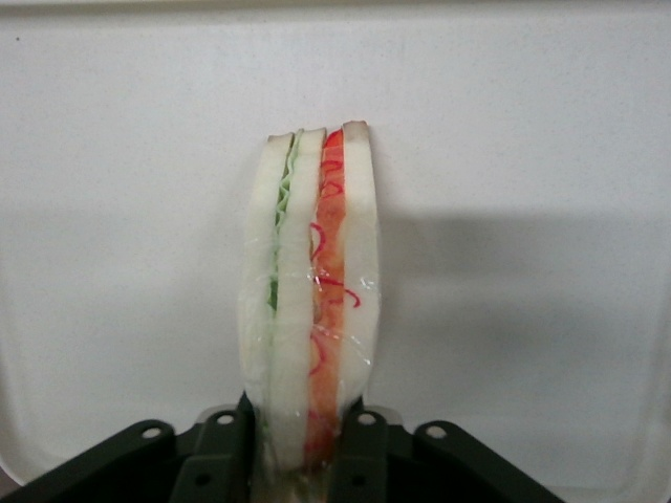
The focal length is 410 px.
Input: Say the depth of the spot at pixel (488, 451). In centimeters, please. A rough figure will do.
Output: 10
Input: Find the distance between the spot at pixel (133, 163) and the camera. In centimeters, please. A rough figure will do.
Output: 20
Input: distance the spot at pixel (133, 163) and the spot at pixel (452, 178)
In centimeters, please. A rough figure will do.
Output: 16
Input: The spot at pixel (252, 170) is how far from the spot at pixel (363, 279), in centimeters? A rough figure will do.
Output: 9
